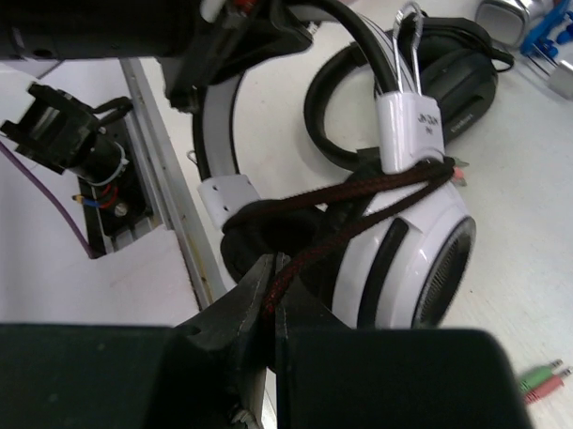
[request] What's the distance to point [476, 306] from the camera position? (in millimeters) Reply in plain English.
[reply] Point [476, 306] sits 302 mm from the camera.
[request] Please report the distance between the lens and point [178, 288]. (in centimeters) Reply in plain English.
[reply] Point [178, 288] has a depth from the camera of 40.9 cm.
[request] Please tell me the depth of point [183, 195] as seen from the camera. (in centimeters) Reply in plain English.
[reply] The distance from the camera to point [183, 195] is 46.6 cm.
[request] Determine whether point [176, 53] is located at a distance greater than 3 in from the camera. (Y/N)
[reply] Y
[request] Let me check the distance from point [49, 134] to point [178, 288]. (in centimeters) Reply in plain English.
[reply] Measured point to point, point [49, 134] and point [178, 288] are 21.3 cm apart.
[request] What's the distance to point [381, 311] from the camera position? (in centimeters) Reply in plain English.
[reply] Looking through the camera, point [381, 311] is about 16.1 cm away.
